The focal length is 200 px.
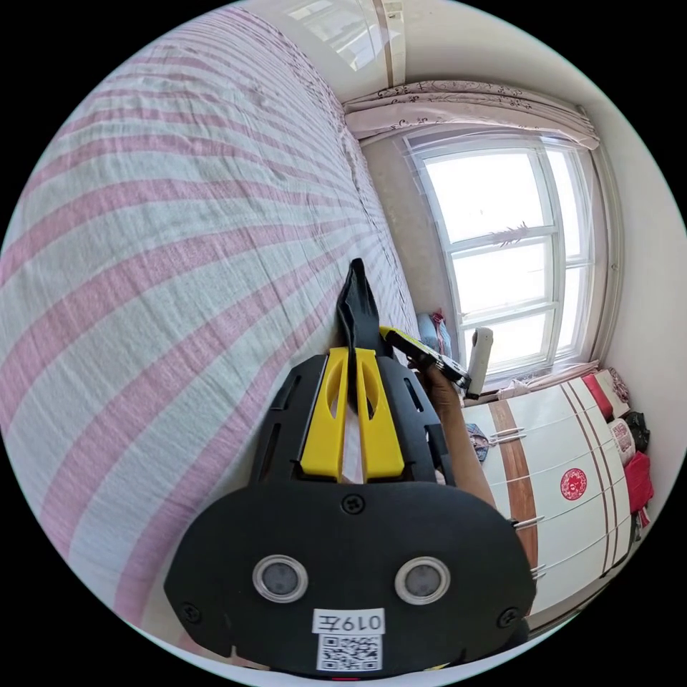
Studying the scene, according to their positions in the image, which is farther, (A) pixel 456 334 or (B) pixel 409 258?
(A) pixel 456 334

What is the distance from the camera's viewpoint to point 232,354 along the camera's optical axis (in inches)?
3.60

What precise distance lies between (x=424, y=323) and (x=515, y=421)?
1539mm

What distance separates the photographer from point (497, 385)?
2203 mm

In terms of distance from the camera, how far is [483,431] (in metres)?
1.76

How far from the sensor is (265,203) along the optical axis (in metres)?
0.13

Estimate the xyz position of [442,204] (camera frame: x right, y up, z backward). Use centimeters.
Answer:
(83.8, 128.1, -140.9)

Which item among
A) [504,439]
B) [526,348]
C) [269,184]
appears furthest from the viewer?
[526,348]

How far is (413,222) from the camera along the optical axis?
1424 mm

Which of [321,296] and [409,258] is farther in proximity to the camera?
[409,258]

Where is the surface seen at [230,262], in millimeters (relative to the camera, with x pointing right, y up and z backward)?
(-67, 49, -97)

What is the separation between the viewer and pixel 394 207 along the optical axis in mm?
1377

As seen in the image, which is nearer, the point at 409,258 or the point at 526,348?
the point at 409,258

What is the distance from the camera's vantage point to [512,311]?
185.6cm

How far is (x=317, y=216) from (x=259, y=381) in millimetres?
220

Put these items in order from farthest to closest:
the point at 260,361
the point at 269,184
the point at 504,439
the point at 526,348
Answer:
the point at 526,348
the point at 504,439
the point at 269,184
the point at 260,361

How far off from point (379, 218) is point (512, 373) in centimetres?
257.8

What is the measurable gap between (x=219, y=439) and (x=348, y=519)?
0.216ft

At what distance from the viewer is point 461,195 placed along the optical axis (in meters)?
1.31

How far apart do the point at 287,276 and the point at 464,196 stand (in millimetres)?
2050

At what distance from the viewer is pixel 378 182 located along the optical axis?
1270 millimetres

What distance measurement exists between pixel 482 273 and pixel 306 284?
2.23 metres

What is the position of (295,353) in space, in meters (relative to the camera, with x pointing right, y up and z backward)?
(-0.038, -0.003, -0.141)
